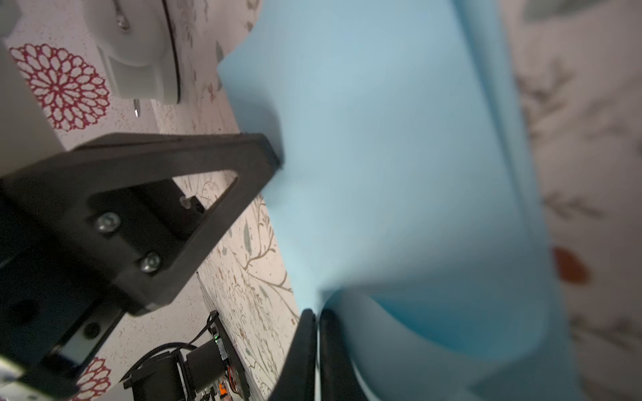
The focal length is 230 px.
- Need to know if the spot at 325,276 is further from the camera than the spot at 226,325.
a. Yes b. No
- b
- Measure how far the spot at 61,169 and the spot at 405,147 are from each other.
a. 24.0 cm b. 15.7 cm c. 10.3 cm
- c
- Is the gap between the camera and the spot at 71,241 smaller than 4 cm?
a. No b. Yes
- a
